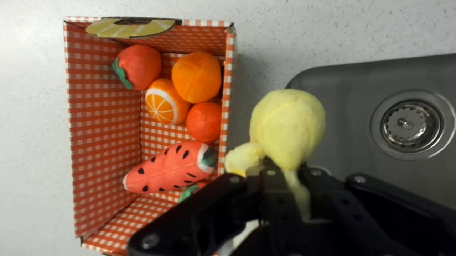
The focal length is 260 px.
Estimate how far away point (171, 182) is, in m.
0.317
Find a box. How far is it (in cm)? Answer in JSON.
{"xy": [118, 137], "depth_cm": 33.6}
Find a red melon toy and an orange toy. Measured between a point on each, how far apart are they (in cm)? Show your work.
Red melon toy: pixel (182, 164), depth ≈ 29.6 cm
Orange toy: pixel (197, 73), depth ≈ 27.4 cm
Gap across the image ≈ 10.1 cm
Depth gap = 29.6 − 27.4 = 2.2 cm
Straight-line distance = √(gap across the image² + depth gap²) = √(10.1² + 2.2²) = 10.3 cm
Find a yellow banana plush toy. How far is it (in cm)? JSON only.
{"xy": [287, 119], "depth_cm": 15.3}
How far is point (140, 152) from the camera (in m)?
0.375
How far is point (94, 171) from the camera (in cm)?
31.1
